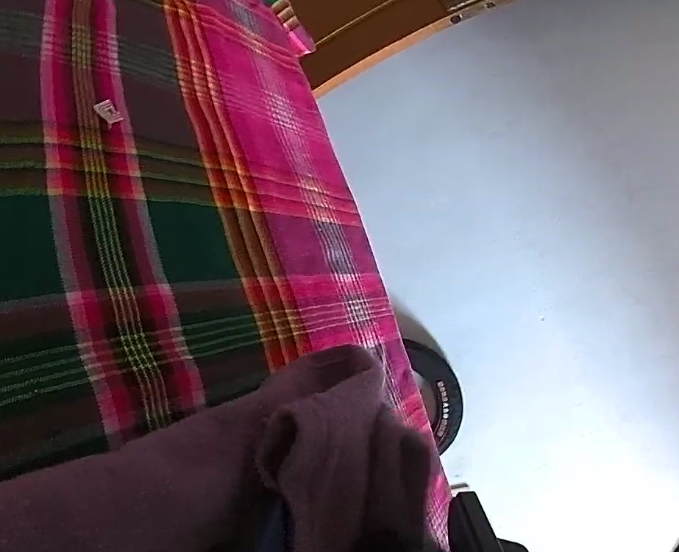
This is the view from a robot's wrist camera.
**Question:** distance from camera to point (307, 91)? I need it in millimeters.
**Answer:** 323 mm.

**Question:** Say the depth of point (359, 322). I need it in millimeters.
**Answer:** 246 mm.

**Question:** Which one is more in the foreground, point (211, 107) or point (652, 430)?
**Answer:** Point (211, 107).

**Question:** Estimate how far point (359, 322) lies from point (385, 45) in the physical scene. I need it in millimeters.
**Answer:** 1002 mm.

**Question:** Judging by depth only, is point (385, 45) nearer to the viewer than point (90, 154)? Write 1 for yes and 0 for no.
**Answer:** 0

